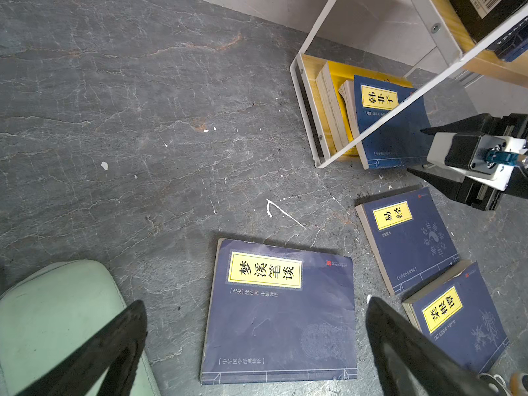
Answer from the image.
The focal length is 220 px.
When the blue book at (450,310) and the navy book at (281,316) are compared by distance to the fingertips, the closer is the navy book.
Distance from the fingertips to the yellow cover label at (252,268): 169 mm.
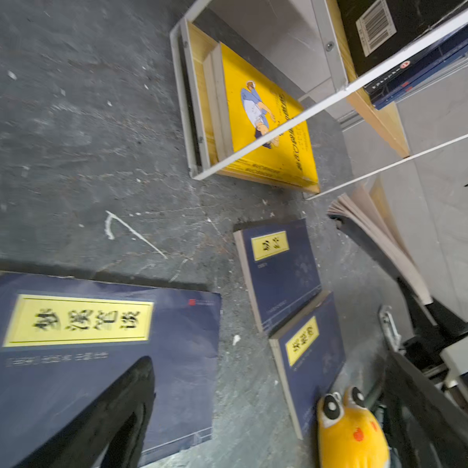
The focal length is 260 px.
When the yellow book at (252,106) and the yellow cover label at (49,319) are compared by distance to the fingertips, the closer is the yellow cover label.
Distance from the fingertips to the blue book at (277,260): 317 mm.
